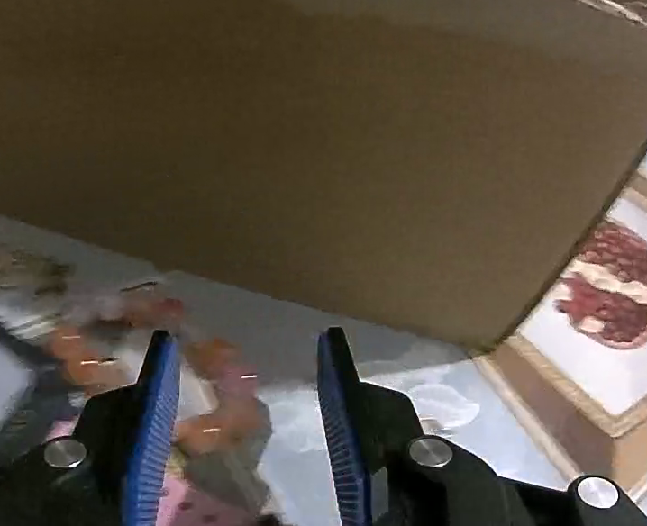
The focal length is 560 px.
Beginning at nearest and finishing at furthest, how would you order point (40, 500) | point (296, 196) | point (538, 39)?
1. point (40, 500)
2. point (538, 39)
3. point (296, 196)

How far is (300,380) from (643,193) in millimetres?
162

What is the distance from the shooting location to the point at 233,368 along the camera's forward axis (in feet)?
0.496

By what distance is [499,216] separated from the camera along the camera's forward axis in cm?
12.3

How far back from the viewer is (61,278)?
15.9 cm

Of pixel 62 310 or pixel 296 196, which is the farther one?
pixel 62 310

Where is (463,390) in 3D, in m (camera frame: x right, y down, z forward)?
(0.042, 0.038, 0.159)

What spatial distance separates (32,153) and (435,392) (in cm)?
13.5

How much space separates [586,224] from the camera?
121 millimetres

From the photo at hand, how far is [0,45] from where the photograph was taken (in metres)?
0.110

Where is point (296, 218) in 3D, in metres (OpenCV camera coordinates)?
(-0.007, -0.011, 0.137)

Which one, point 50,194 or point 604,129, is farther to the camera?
point 50,194

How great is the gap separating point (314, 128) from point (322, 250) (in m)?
0.040

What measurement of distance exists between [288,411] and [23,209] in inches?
4.20

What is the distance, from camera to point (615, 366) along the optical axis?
16.2 cm

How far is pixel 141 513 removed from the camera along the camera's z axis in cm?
7.2

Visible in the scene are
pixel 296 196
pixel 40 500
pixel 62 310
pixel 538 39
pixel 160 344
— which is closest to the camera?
pixel 40 500

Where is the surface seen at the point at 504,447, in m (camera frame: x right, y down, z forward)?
(0.053, 0.053, 0.148)

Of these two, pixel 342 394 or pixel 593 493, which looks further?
pixel 342 394

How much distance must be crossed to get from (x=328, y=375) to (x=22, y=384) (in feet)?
0.259

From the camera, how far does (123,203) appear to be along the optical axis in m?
0.148

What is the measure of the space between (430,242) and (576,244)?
1.45 inches

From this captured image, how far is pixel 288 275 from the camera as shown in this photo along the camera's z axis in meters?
0.157
